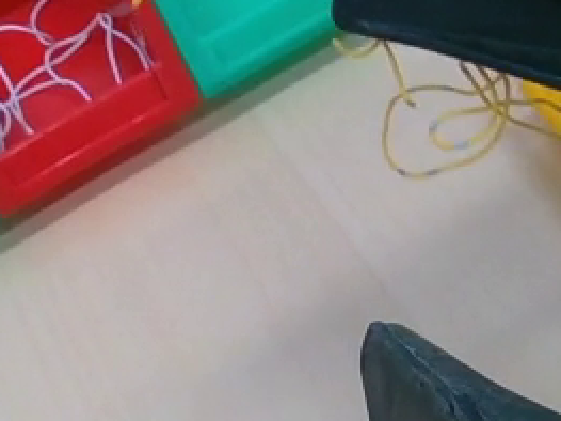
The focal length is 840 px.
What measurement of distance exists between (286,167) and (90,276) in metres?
0.114

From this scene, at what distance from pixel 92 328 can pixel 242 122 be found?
0.136m

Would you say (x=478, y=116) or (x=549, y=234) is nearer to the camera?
(x=549, y=234)

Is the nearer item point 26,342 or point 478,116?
point 26,342

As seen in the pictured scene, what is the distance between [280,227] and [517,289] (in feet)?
0.367

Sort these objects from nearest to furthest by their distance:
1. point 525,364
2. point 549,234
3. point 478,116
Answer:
point 525,364, point 549,234, point 478,116

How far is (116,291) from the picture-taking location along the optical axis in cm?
40.6

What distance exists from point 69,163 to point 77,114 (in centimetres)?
2.5

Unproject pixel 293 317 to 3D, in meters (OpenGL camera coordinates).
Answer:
(0.005, -0.049, -0.384)

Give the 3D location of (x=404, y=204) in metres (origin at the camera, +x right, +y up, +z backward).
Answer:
(0.058, 0.003, -0.407)

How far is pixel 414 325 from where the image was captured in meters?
0.373

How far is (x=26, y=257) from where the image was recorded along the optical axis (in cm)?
42.6

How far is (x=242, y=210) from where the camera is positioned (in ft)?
1.377

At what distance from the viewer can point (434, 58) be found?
1.481ft

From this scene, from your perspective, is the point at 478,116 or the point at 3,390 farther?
the point at 478,116

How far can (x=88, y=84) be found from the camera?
1.563ft

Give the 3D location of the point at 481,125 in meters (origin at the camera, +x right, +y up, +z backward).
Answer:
(0.097, 0.041, -0.425)

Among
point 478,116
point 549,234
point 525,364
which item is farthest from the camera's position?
point 478,116

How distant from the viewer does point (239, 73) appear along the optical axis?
429mm

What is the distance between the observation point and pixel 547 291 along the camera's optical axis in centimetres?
37.1

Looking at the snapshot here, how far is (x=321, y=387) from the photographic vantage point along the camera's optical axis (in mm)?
363

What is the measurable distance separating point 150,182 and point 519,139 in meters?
0.185

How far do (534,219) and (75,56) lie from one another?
10.73 inches
